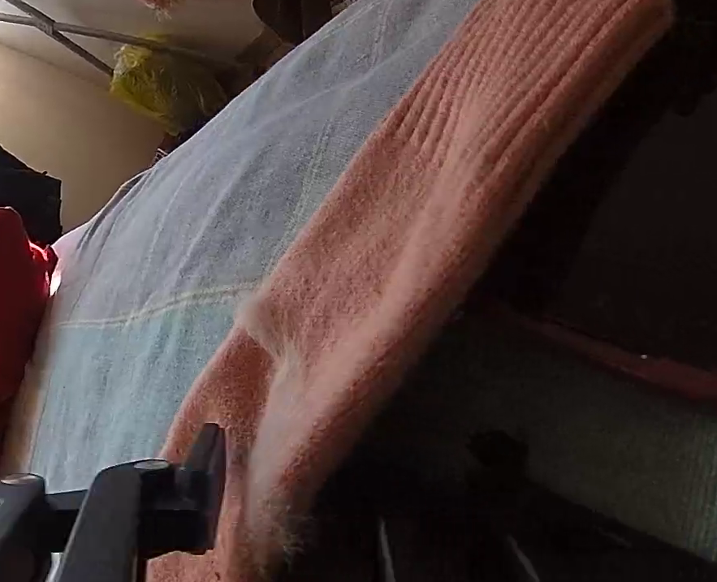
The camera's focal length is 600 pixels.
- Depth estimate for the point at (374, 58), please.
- 22.3cm
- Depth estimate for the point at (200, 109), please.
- 202.0cm
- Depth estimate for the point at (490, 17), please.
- 13.6cm
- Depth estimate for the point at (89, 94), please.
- 227.8cm
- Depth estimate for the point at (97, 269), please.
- 40.4cm
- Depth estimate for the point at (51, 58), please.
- 215.2cm
